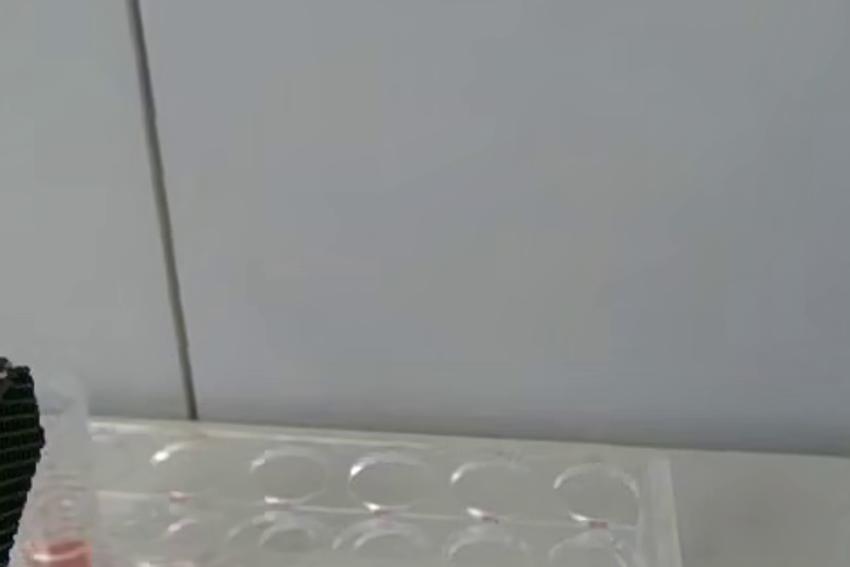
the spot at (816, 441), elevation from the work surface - 0.0 cm
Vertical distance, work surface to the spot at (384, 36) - 18.1 cm
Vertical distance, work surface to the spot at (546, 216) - 10.7 cm
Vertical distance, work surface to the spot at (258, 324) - 4.8 cm
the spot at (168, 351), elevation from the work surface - 3.1 cm
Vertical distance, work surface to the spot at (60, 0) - 19.4 cm
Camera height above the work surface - 33.7 cm
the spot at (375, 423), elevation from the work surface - 0.0 cm
